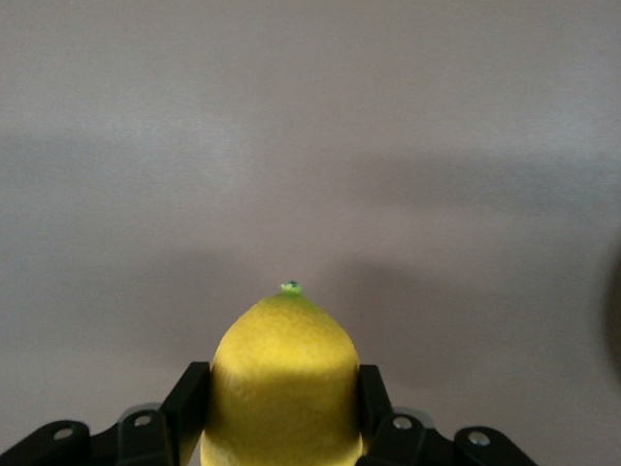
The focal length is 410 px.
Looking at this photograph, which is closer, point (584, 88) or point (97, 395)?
point (584, 88)

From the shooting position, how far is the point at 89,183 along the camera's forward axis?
0.861 ft

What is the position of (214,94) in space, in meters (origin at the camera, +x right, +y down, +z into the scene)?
(-0.059, -0.085, 0.249)

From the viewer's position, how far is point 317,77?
24.4cm

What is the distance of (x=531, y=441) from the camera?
0.912 ft

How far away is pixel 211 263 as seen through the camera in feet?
0.877

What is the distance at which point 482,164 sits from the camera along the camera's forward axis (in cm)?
24.7

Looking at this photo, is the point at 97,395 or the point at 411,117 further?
the point at 97,395

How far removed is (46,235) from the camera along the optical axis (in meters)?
0.270

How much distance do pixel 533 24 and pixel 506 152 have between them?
7.2 centimetres

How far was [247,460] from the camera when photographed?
0.418 ft

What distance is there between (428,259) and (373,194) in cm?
5.5

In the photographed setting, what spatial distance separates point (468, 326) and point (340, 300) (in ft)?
0.282

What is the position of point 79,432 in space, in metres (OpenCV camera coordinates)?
(-0.061, 0.052, 0.104)

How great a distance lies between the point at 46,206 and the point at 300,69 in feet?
0.620

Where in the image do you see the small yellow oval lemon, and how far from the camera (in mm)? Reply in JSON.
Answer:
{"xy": [284, 390], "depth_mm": 133}

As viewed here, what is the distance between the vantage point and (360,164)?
0.824ft

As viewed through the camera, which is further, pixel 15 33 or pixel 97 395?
pixel 97 395
